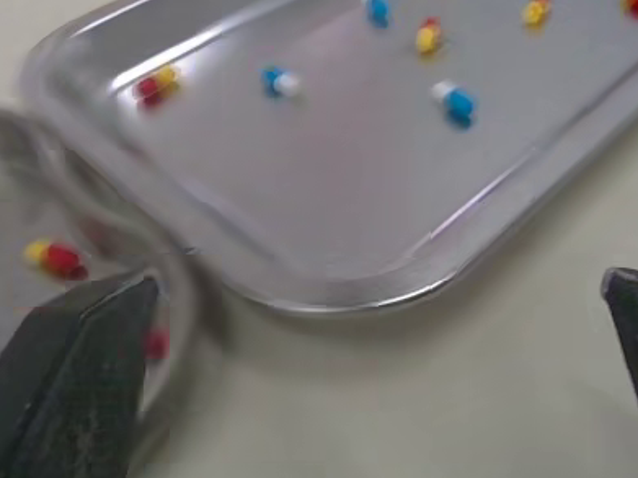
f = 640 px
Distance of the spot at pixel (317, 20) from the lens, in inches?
Depth: 12.0 inches.
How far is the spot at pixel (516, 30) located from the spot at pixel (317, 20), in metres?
My estimate is 0.093 metres.
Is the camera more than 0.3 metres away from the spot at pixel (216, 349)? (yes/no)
no
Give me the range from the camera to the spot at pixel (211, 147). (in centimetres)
The depth is 24.7 centimetres.
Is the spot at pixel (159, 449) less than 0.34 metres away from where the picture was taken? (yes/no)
yes
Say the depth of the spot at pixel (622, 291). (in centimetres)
Roughly 9.8 centimetres from the viewpoint.
